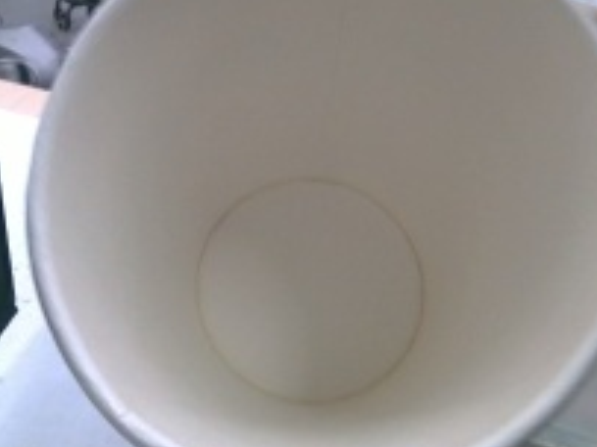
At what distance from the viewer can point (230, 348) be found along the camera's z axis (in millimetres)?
133

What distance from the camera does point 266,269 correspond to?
0.132 m

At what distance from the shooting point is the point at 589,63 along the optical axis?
0.268 feet

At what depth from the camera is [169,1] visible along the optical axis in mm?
86

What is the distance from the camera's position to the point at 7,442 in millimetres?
238

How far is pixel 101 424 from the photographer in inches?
10.15

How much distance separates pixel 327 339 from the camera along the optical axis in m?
0.129
